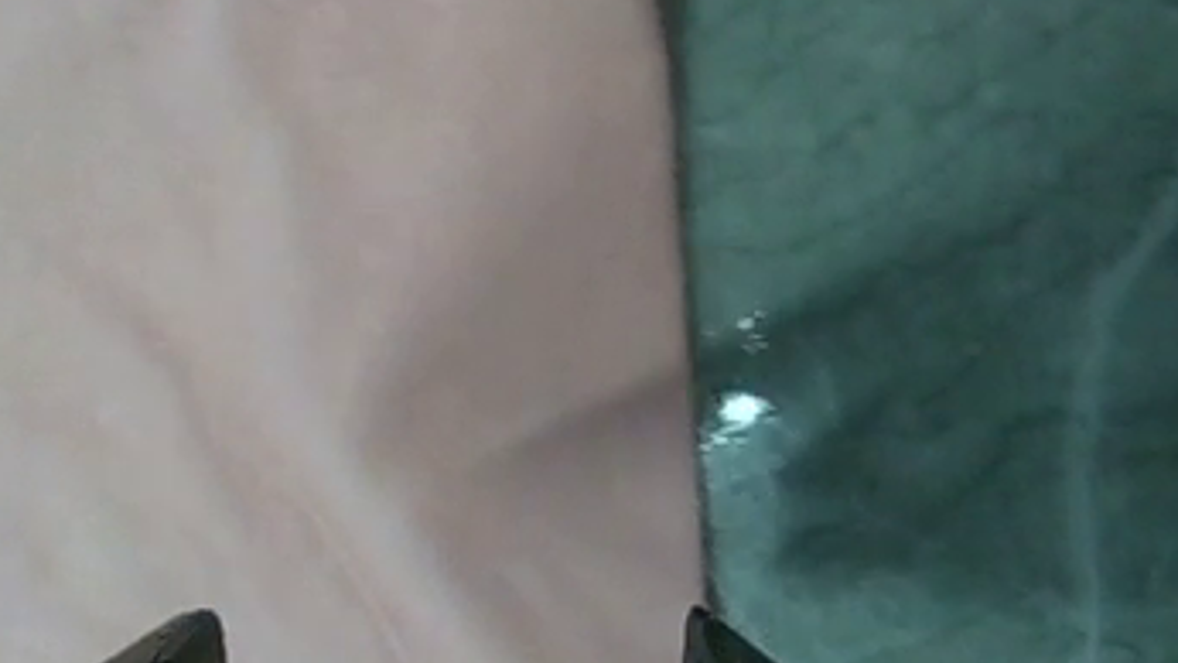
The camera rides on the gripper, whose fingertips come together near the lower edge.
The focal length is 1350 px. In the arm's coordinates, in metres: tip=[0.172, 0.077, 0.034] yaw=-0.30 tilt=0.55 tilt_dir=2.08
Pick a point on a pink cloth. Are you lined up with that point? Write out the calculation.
Pink cloth: pixel (52, 131)
Spot straight below the gripper: (542, 535)
Error right in the image ≈ -0.068 m
Error up in the image ≈ 0.045 m
Image right, in the arm's axes = (cos(yaw), sin(yaw)) = (cos(-0.30), sin(-0.30)) = (0.955, -0.296)
Image up, in the arm's axes = (-sin(yaw), cos(yaw)) = (0.296, 0.955)
Move = error right · image right + error up · image up = -0.068 · (0.955, -0.296) + 0.045 · (0.296, 0.955) = (-0.052, 0.063) m
Target = tip + move = (0.172, 0.077) + (-0.052, 0.063) = (0.120, 0.140) m
Distance to move = √((-0.052)² + 0.063²) = 0.082 m
Lined up (within 0.02 m)? 0.082 ≥ 0.02, so no
